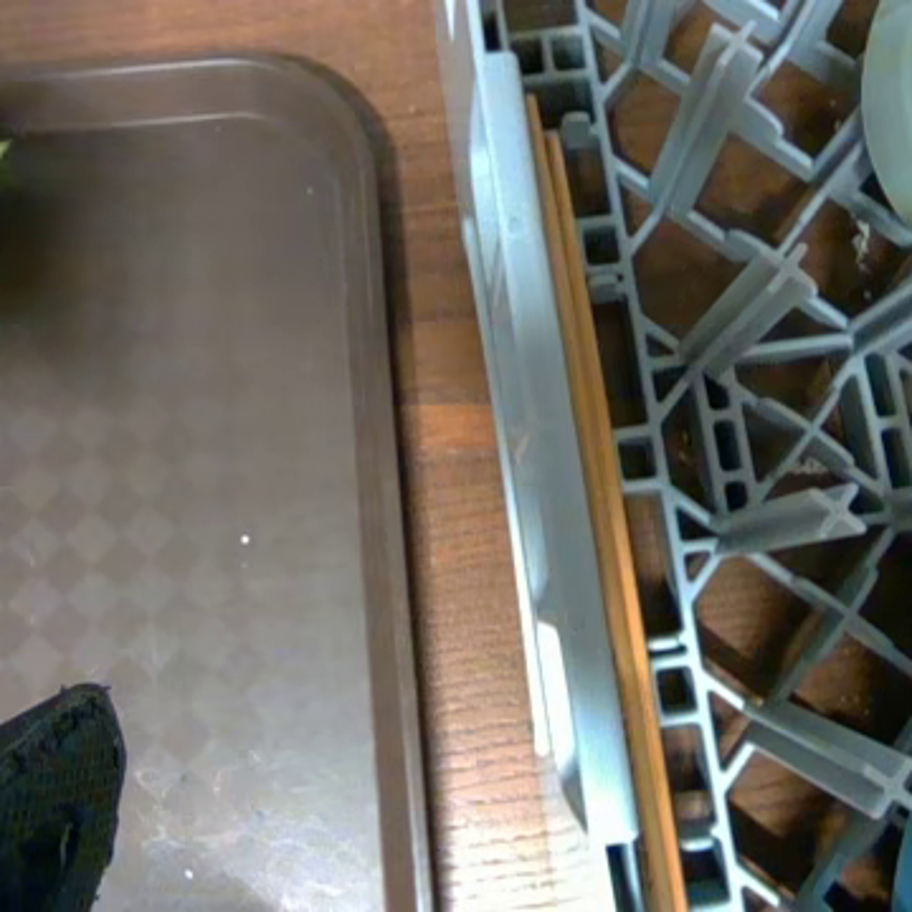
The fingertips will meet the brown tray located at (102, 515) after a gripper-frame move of 127mm left, 52mm down and 150mm forward.
